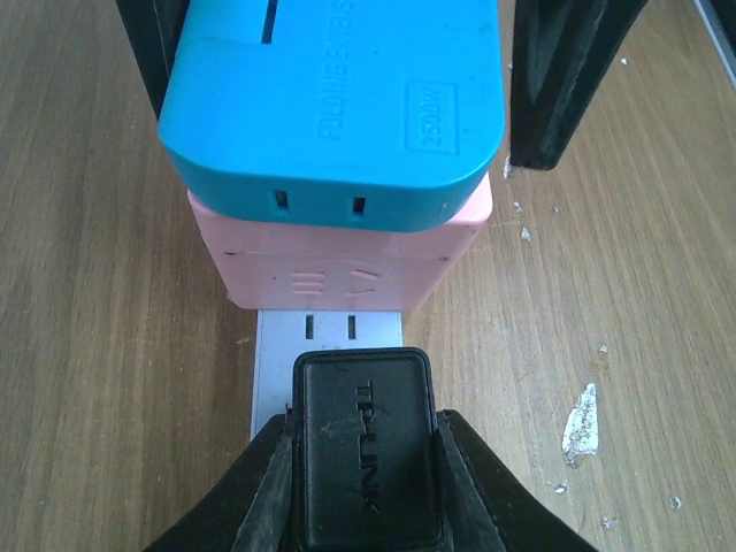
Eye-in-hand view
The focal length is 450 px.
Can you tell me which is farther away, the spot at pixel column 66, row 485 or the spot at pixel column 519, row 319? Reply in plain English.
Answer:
Farther: the spot at pixel column 519, row 319
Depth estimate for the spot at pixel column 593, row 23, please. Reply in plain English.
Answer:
It's about 8.6 centimeters away.
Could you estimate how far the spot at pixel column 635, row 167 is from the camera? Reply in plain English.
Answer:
About 21.2 centimeters from the camera.
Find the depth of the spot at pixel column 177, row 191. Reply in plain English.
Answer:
Close to 17.6 centimeters.
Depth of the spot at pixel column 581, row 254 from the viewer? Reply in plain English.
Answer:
The spot at pixel column 581, row 254 sits about 19.0 centimeters away.
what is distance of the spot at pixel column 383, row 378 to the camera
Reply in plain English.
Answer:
About 8.3 centimeters from the camera.
